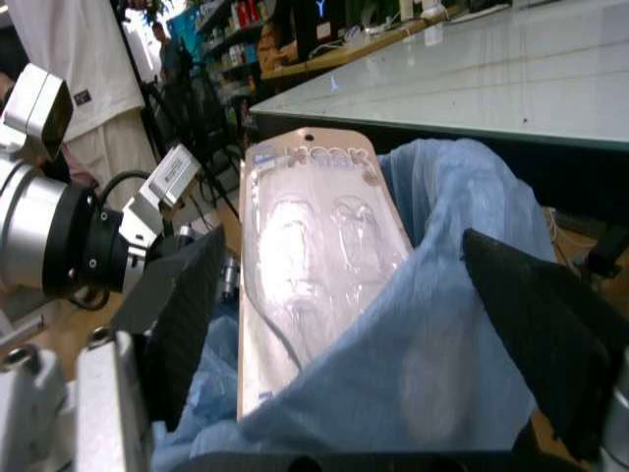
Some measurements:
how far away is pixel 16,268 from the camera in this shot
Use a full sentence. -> In this image, the depth of pixel 16,268 is roughly 231 mm.
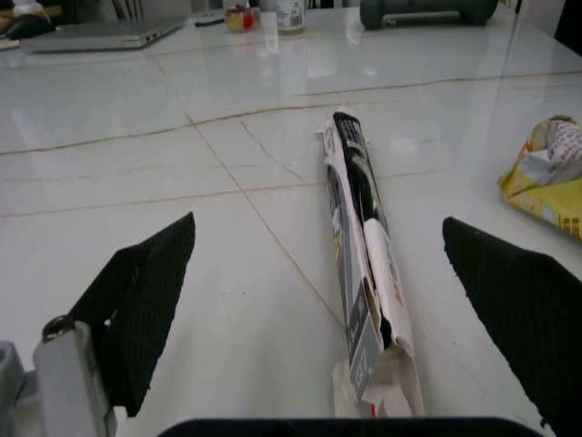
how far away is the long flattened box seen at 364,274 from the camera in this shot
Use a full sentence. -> In this image, the depth of the long flattened box seen at 364,274 is roughly 113 mm.
